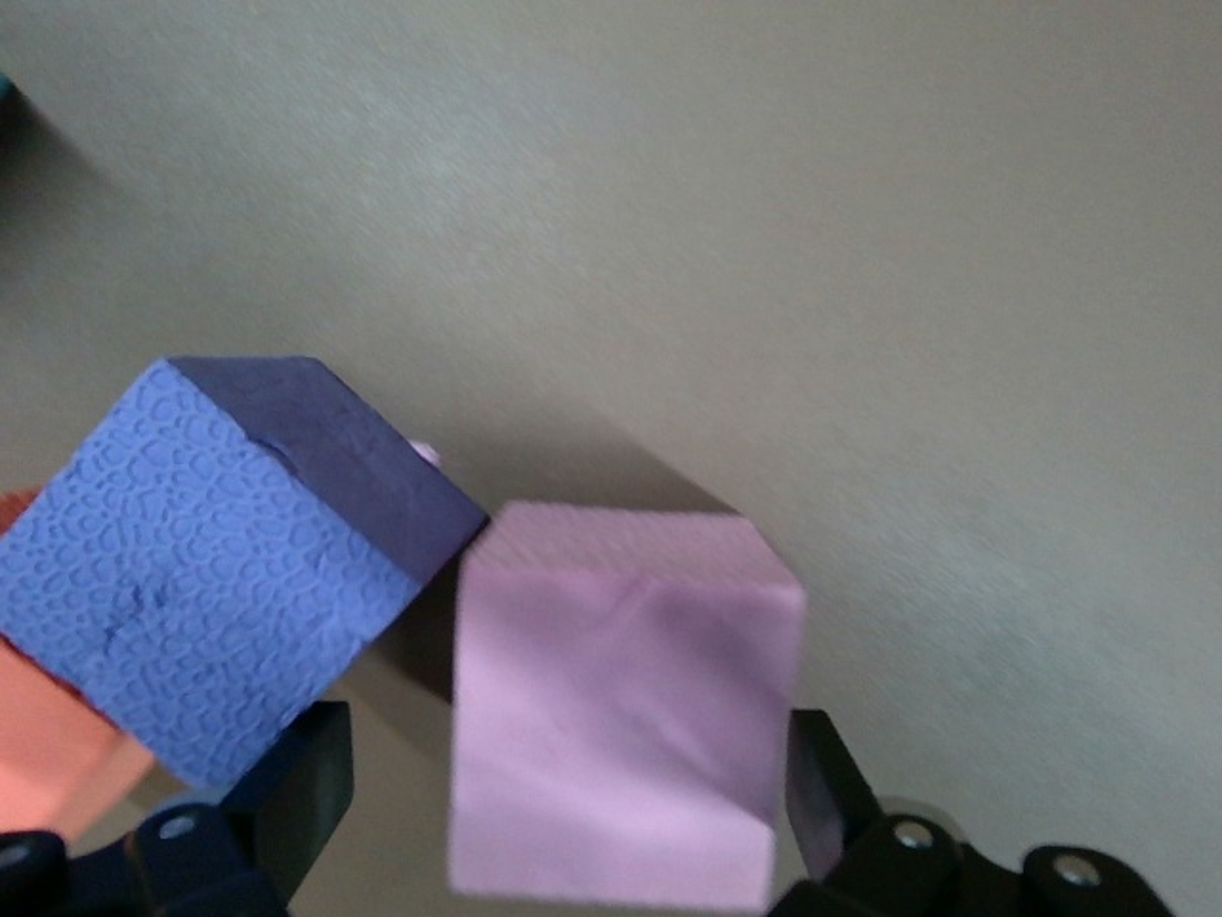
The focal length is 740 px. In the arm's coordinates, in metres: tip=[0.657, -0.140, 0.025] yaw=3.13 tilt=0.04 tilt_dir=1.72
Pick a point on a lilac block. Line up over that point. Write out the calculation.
Lilac block: pixel (623, 715)
Spot straight below the gripper: (570, 746)
Offset right in the image ~ 0.012 m
Offset up in the image ~ 0.022 m
Image right, in the arm's axes = (cos(yaw), sin(yaw)) = (cos(3.13), sin(3.13)) = (-1.000, 0.012)
Image up, in the arm's axes = (-sin(yaw), cos(yaw)) = (-0.012, -1.000)
Move = offset right * image right + offset up * image up = 0.012 * (-1.000, 0.012) + 0.022 * (-0.012, -1.000) = (-0.012, -0.022) m
Target = tip + move = (0.657, -0.140) + (-0.012, -0.022) = (0.645, -0.162) m
Length of the move = sqrt((-0.012)**2 + (-0.022)**2) = 0.025 m
Already lined up (within 0.02 m)? 0.025 >= 0.02, so no
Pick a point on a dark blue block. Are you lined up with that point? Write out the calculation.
Dark blue block: pixel (212, 564)
Spot straight below the gripper: (570, 746)
Offset right in the image ~ -0.060 m
Offset up in the image ~ 0.050 m
Image right, in the arm's axes = (cos(yaw), sin(yaw)) = (cos(3.13), sin(3.13)) = (-1.000, 0.012)
Image up, in the arm's axes = (-sin(yaw), cos(yaw)) = (-0.012, -1.000)
Move = offset right * image right + offset up * image up = -0.060 * (-1.000, 0.012) + 0.050 * (-0.012, -1.000) = (0.059, -0.051) m
Target = tip + move = (0.657, -0.140) + (0.059, -0.051) = (0.716, -0.191) m
Length of the move = sqrt(0.059**2 + (-0.051)**2) = 0.078 m
Lined up (within 0.02 m)? 0.078 >= 0.02, so no
